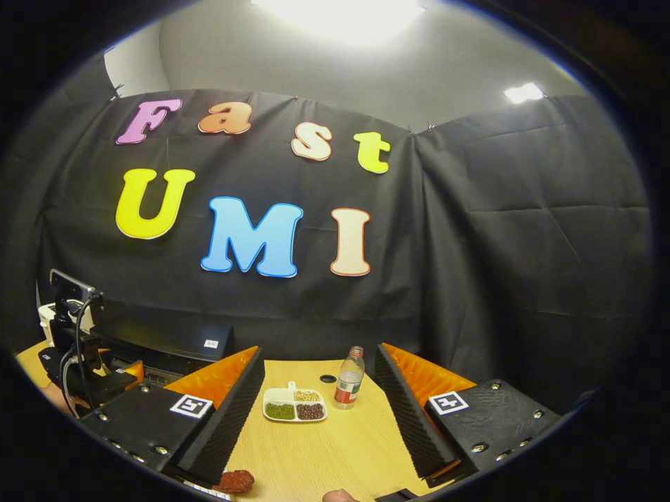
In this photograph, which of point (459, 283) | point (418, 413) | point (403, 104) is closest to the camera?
point (418, 413)

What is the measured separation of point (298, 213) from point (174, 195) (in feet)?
1.535

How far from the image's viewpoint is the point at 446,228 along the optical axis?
2.894ft

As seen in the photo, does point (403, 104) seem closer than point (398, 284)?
No

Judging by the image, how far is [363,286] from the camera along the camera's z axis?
0.841 metres

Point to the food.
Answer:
[234, 480]

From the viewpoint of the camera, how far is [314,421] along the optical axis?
36.7cm

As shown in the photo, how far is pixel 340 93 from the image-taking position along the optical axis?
982mm

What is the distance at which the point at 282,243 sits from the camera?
2.461 ft

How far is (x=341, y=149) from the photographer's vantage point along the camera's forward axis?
881 millimetres

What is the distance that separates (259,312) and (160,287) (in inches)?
14.83

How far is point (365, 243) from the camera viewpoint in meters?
0.866

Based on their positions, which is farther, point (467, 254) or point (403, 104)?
point (403, 104)

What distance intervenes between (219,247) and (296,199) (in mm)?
338

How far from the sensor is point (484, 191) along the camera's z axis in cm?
73.6

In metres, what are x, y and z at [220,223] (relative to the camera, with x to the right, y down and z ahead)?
(-0.387, -0.109, 0.682)

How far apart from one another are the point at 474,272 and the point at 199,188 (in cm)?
109.1

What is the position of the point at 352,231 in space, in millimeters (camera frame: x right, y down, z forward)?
(68, -86, 848)
